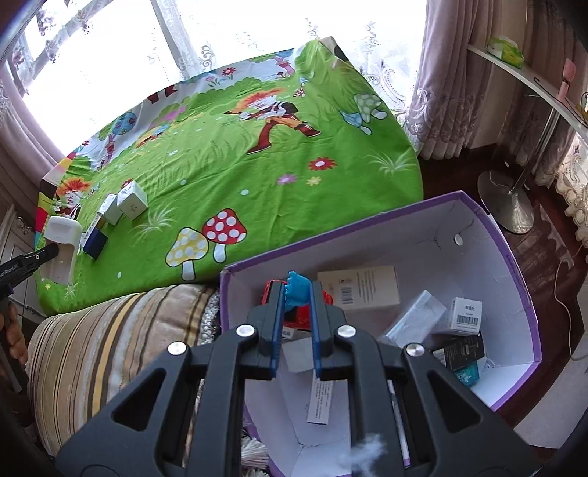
Prompt: is the point at (203, 83) behind the point at (470, 191) depth-wise
(yes/no)
Response: No.

Prompt: is the point at (436, 94) behind the point at (260, 53) depth-wise
(yes/no)
Response: Yes.

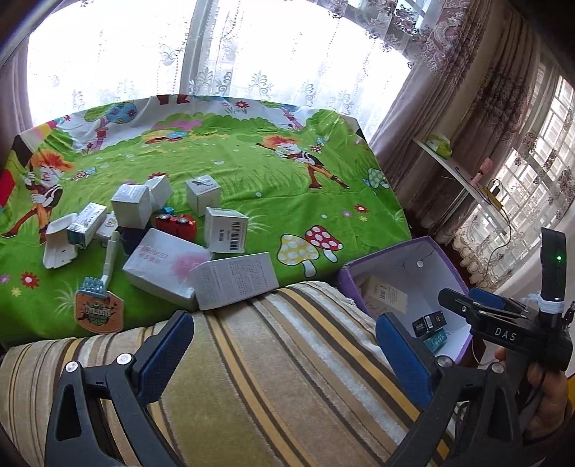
Prompt: is the point at (235, 213) behind the point at (137, 257) depth-wise
(yes/no)
Response: Yes.

Prompt: is the point at (233, 341) behind the point at (422, 354) depth-wise
(yes/no)
Response: Yes.

